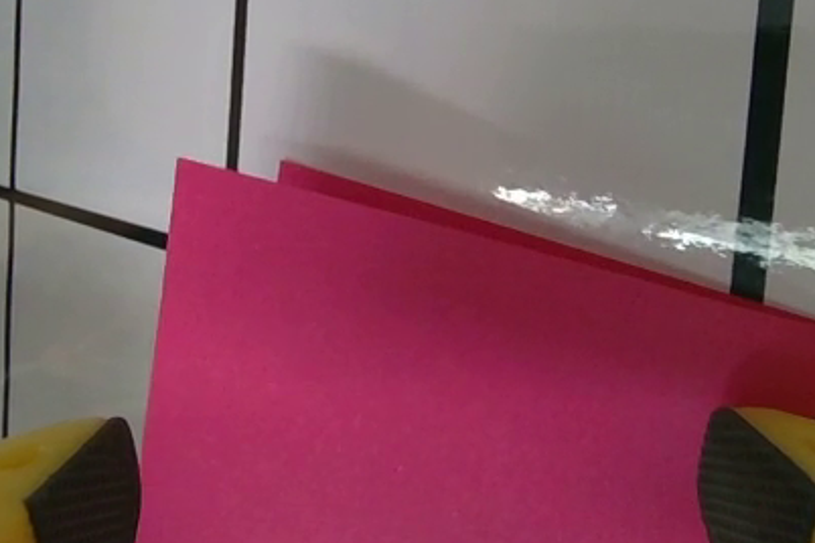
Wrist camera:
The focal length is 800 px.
[request] Depth estimate for the pink paper at pixel (x=422, y=430), please.
[reply] Roughly 11.4 cm.
